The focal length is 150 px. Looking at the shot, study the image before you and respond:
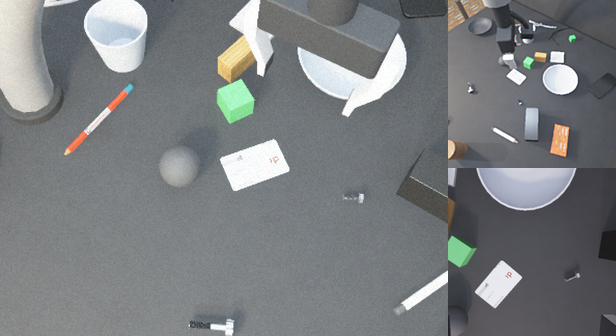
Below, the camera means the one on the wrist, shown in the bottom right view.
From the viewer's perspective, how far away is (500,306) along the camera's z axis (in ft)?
0.96

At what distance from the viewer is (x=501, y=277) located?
11.36 inches

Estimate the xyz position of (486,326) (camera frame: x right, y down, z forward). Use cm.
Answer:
(-9.4, 15.5, 29.0)

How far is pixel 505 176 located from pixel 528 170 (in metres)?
0.04

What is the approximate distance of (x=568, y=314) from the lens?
1.019ft

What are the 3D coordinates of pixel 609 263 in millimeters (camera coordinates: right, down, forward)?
(147, 24, 315)

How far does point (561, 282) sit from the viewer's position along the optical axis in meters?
0.30

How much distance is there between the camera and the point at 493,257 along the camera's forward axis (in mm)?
285

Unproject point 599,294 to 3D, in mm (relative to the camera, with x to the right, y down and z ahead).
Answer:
(133, 87, 316)

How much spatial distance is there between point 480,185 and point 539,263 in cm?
18.2

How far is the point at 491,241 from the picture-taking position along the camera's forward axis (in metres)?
0.28

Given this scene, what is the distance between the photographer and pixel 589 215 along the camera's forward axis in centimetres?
30.5

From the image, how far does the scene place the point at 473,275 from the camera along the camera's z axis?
11.10 inches

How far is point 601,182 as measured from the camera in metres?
0.30
